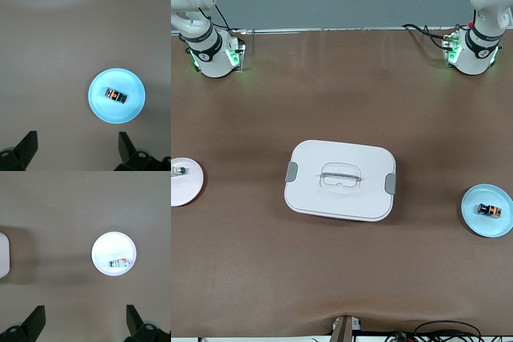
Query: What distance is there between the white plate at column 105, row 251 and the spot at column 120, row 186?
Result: The distance is about 26.8 centimeters.
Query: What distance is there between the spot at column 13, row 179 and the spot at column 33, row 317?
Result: The distance is about 63.3 centimeters.
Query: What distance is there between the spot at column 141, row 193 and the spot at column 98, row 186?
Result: The distance is about 17.5 centimeters.
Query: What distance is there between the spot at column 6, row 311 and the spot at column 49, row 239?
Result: The distance is about 40.8 centimeters.
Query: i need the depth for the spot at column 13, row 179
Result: Around 57.9 centimeters.
